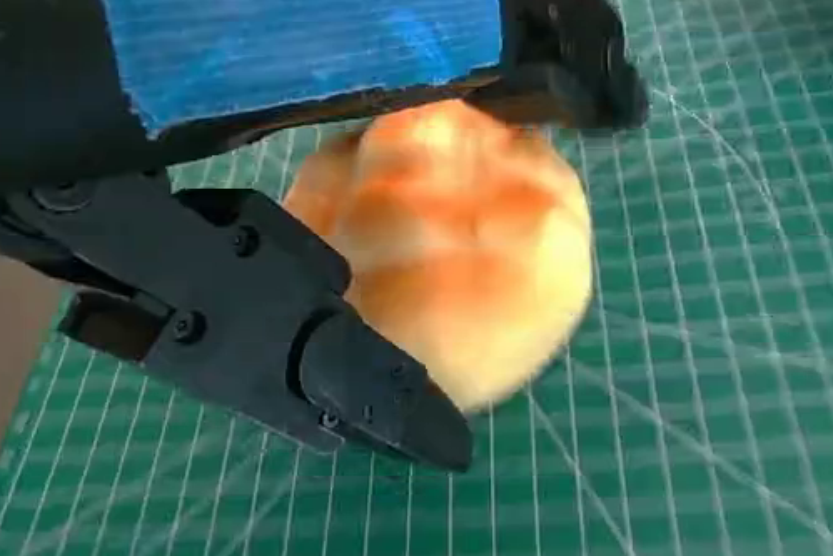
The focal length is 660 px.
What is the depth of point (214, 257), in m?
0.08
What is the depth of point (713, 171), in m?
0.18
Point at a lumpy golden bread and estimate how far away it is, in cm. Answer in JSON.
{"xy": [456, 214], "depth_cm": 13.5}
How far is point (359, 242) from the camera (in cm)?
13.4
